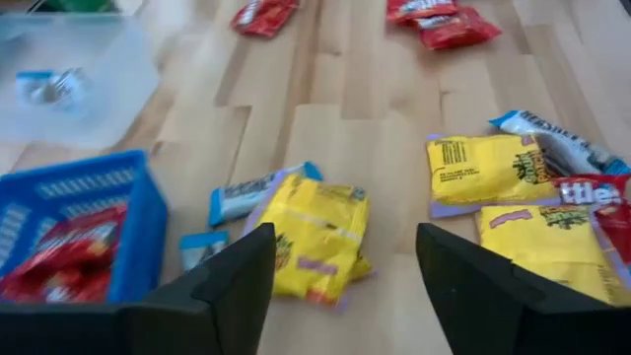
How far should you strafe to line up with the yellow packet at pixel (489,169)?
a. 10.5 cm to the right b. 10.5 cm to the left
a. 10.5 cm to the right
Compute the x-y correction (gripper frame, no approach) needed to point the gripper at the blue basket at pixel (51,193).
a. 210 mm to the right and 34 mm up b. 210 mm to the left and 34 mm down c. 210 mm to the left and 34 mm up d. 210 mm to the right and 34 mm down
b. 210 mm to the left and 34 mm down
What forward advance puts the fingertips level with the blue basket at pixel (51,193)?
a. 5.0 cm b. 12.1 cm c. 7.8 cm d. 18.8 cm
b. 12.1 cm
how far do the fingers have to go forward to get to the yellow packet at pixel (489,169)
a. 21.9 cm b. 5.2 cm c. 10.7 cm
c. 10.7 cm
